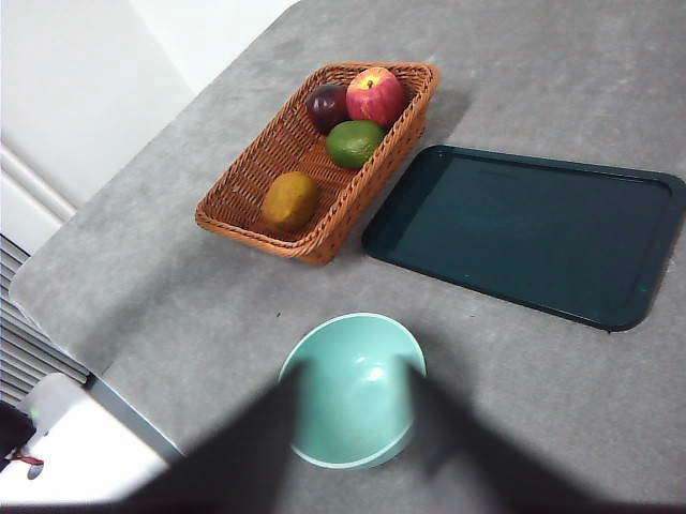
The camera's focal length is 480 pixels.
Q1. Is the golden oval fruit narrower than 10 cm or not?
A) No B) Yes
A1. B) Yes

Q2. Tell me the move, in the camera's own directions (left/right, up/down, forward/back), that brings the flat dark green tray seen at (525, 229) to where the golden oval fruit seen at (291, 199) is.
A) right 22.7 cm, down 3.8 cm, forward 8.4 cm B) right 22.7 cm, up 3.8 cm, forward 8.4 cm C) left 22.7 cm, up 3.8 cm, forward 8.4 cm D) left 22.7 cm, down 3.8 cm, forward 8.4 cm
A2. C) left 22.7 cm, up 3.8 cm, forward 8.4 cm

